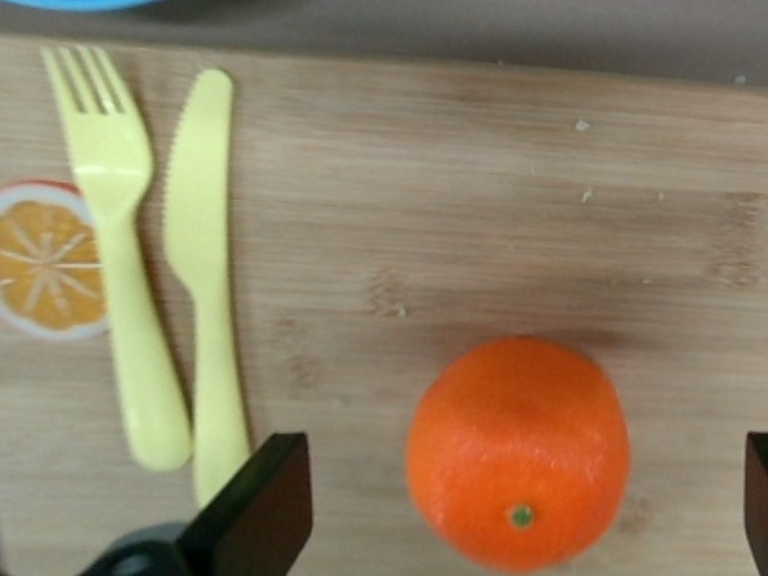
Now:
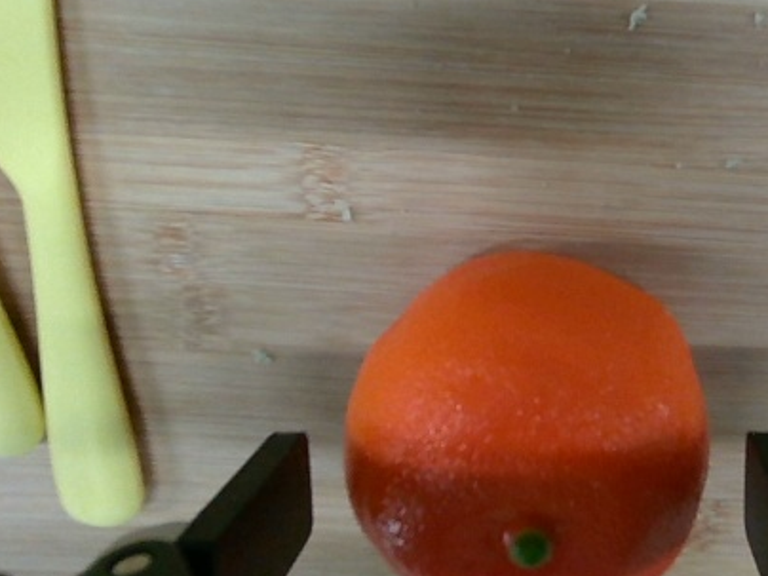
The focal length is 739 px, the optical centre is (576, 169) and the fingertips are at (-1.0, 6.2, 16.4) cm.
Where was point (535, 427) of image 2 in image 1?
[524, 447]
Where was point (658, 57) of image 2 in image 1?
[600, 218]
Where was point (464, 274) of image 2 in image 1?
[479, 351]
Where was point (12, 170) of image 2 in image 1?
[189, 283]
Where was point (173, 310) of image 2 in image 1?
[283, 373]
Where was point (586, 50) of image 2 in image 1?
[556, 213]
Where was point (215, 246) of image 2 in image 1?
[314, 331]
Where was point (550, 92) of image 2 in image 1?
[533, 238]
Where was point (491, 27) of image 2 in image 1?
[498, 200]
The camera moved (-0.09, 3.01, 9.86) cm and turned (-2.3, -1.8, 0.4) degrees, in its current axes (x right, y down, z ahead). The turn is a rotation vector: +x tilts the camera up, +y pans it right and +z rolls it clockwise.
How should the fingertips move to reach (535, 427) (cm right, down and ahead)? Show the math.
Match in image 1: (524, 447)
Lens distortion: small
Without the rotation = (524, 447) rotated by (2.3, 1.8, -0.4) degrees = (550, 413)
Disparity in x = 550 - 535 = 15 px
Pixels from centre = 550 - 576 = -26 px
Depth = (focal length * move right - pixels from centre * move ahead) / disparity = (739 * (-0.09) - (-26) * 9.86) / 15 = (-66.51 - (-256.36)) / 15 = 189.85 / 15 = 12.7 cm
Right of the camera = (x - centre x) * depth / focal length = (535 - 576) * 12.7 / 739 = -0.7 cm
Down from the camera = (y - centre y) * depth / focal length = (427 - 169) * 12.7 / 739 = 4.4 cm
From the fingertips = (right, down, depth) - fingertips = (-0.7, 4.4, 12.7) - (-1.0, 6.2, 16.4) = (0.3, -1.8, -3.7) cm
If I closed now, would that point be between the fingertips? no
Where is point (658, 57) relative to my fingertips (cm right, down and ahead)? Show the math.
Match in image 1: (600, 218)
Lens distortion: small
Without the rotation = (600, 218) rotated by (2.3, 1.8, -0.4) degrees = (623, 188)
Disparity in y = 188 - 57 = 131 px
Pixels from centre = 188 - 169 = 19 px
Depth = (focal length * move down - pixels from centre * move ahead) / disparity = (739 * 3.01 - 19 * 9.86) / 131 = (2224.39 - 187.34) / 131 = 2037.05 / 131 = 15.5 cm
Right of the camera = (x - centre x) * depth / focal length = (658 - 576) * 15.5 / 739 = 1.7 cm
Down from the camera = (y - centre y) * depth / focal length = (57 - 169) * 15.5 / 739 = -2.3 cm
From the fingertips = (right, down, depth) - fingertips = (1.7, -2.3, 15.5) - (-1.0, 6.2, 16.4) = (2.7, -8.5, -0.9) cm
If I closed now, would that point be between the fingertips? no
